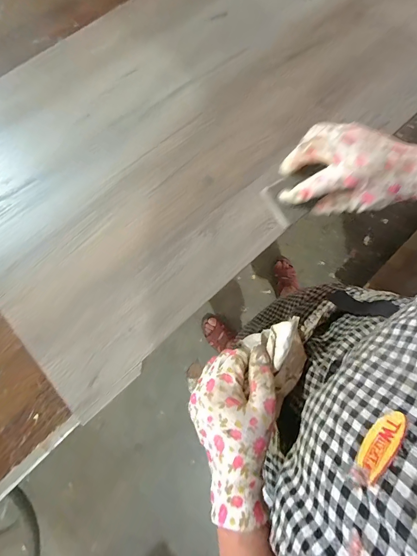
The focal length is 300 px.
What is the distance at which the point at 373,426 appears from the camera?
208mm

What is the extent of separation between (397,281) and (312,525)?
1101mm

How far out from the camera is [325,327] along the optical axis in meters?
0.442

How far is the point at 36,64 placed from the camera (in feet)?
1.037

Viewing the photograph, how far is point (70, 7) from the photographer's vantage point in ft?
1.313

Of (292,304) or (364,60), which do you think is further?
(292,304)

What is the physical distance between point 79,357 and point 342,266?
1171mm

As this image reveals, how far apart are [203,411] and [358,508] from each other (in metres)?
0.157

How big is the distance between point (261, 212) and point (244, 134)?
10.5 centimetres

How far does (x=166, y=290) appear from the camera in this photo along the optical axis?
0.340 metres

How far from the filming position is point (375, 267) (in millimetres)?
1252

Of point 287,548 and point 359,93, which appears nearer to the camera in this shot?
point 287,548

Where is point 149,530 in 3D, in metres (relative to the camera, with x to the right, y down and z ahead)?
(-0.201, 0.813, 1.218)

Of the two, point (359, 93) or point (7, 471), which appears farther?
point (7, 471)

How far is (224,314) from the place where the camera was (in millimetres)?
1215

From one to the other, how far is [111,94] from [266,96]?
0.200 meters

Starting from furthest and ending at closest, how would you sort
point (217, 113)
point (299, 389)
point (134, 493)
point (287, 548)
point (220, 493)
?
point (134, 493), point (299, 389), point (217, 113), point (220, 493), point (287, 548)

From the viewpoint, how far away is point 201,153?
336mm

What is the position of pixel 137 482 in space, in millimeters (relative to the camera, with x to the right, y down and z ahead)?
(-249, 679, 1228)

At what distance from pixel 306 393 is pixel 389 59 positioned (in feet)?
1.483

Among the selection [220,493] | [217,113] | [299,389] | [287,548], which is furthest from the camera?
[299,389]

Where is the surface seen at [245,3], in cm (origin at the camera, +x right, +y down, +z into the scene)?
(5.2, -38.6, 33.8)

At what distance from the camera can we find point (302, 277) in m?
1.240
